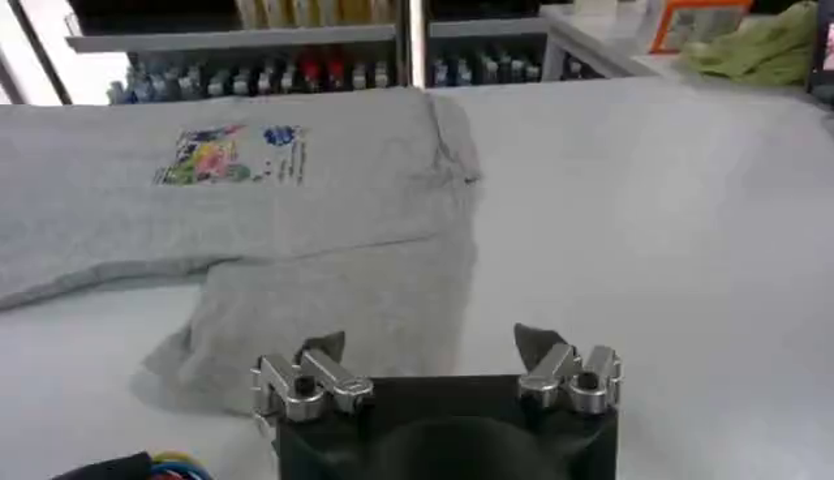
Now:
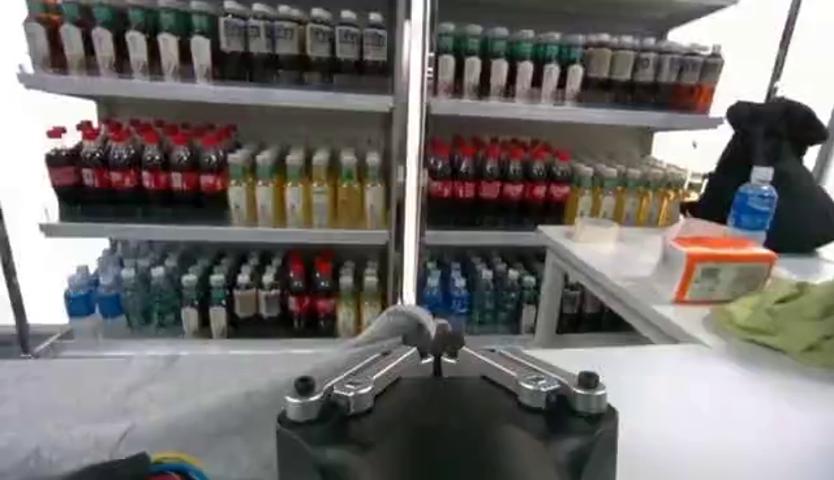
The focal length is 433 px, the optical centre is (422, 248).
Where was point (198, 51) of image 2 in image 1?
out of view
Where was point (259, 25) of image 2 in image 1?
out of view
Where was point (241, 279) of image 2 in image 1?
[262, 85]
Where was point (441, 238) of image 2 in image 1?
[445, 29]
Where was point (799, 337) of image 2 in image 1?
[743, 61]
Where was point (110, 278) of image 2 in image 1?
[143, 91]
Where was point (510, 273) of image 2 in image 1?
[514, 64]
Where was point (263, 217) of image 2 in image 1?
[272, 17]
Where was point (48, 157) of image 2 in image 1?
out of view
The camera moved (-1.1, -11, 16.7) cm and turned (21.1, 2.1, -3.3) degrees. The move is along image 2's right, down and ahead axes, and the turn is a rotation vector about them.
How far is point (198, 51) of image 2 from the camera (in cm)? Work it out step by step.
Match in image 1: out of view, so can't triangulate
Depth ≈ 105.1 cm
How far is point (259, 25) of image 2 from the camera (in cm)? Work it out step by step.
Match in image 1: out of view, so can't triangulate
Depth ≈ 105.8 cm
